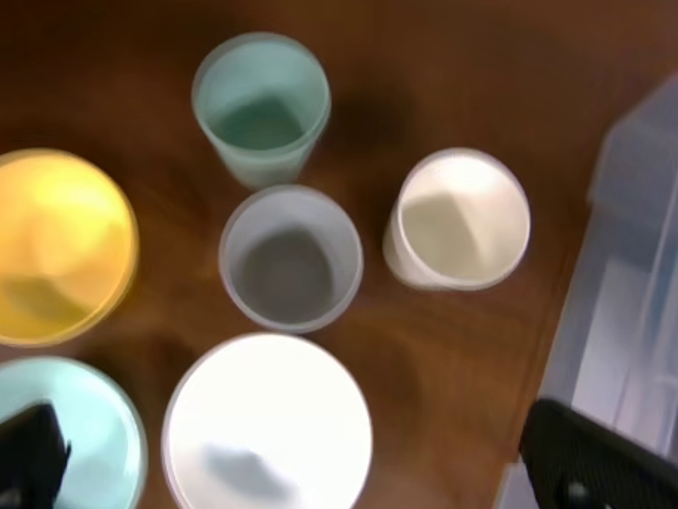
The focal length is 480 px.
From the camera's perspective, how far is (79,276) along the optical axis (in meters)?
0.320

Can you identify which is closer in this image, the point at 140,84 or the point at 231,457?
the point at 231,457

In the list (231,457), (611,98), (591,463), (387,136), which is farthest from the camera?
(611,98)

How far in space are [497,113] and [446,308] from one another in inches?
6.32

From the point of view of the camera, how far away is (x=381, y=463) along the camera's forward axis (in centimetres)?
32.4

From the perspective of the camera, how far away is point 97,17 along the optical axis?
364mm

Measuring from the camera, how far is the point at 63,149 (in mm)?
339

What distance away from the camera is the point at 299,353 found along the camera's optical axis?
0.295 metres

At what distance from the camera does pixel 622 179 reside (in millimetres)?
389

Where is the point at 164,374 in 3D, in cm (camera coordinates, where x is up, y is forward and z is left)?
(-8.1, 31.7, 11.8)

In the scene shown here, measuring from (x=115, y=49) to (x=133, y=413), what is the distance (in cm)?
27.2

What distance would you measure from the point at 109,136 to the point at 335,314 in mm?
224

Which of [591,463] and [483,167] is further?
[483,167]

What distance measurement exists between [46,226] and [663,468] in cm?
35.8

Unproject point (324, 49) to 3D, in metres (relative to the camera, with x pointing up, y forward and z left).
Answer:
(0.162, 0.382, 0.012)

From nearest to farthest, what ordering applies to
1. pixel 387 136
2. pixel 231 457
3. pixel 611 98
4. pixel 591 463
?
pixel 591 463, pixel 231 457, pixel 387 136, pixel 611 98

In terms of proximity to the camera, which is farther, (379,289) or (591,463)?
(379,289)

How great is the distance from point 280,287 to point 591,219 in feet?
0.787

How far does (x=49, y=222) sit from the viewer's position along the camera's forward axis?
323 mm

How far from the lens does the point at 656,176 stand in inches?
15.48

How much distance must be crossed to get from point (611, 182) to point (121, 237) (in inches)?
14.55

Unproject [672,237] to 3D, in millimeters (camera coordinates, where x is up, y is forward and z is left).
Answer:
(9, 261, -171)

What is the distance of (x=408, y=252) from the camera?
272 mm
